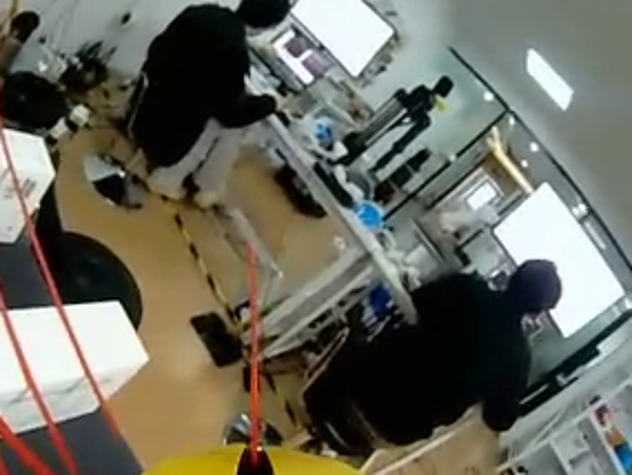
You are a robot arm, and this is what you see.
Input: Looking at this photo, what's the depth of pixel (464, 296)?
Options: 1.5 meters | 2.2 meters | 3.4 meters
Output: 1.5 meters
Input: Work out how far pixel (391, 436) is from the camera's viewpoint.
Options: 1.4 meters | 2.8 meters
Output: 1.4 meters
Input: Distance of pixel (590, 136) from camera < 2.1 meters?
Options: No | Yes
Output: No
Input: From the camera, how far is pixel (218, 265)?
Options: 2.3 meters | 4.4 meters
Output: 2.3 meters
